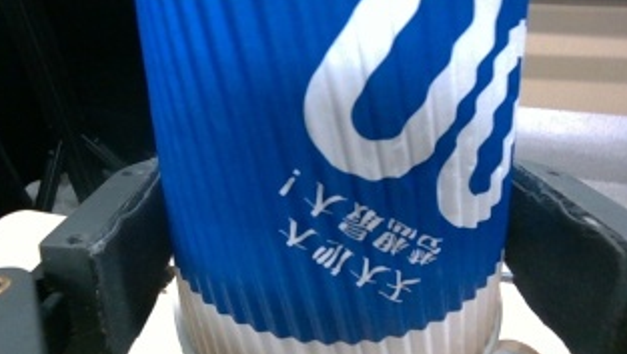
Distance, the surface at x=537, y=139 to the surface at x=73, y=277, in metres? Roughly is fine. Answer in JSON.
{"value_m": 2.1}
Which is the more distant of the surface at x=511, y=345 and the surface at x=537, y=139? Answer in JSON.
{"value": "surface at x=537, y=139"}
how far away is the surface at x=39, y=143 from the camera in this shot
I need it in metres. Roughly is fine. Answer in JSON.
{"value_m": 1.3}
The surface at x=135, y=115 from the surface at x=1, y=79, distance, in metres? Roughly is fine. Answer in JSON.
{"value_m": 0.4}
Which one is less deep in the scene, the surface at x=109, y=109 or the surface at x=1, y=79? Answer in JSON.
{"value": "surface at x=1, y=79"}
Tell me the distance from the viewpoint to the surface at x=135, y=115. I need it in metres. Roughly is fine. Answer in JSON.
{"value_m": 1.3}
